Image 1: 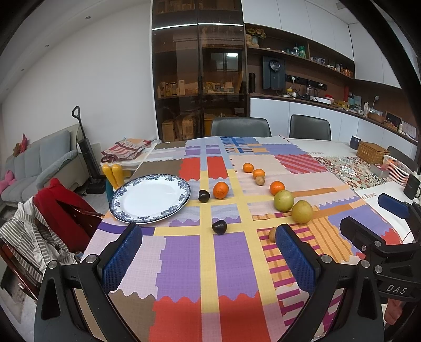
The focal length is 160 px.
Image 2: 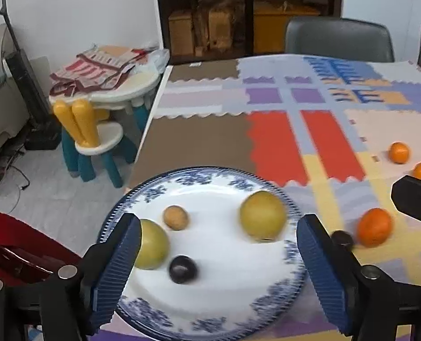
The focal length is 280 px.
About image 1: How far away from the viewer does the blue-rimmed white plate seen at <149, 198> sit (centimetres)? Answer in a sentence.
The blue-rimmed white plate seen at <149, 198> appears at a camera distance of 39.8 cm.
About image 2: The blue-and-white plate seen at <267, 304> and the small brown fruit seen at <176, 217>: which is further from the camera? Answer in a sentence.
Of the blue-and-white plate seen at <267, 304> and the small brown fruit seen at <176, 217>, the more remote from the camera is the small brown fruit.
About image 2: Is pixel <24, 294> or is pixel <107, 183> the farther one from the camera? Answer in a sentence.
Between pixel <24, 294> and pixel <107, 183>, the greater distance from the camera belongs to pixel <107, 183>.
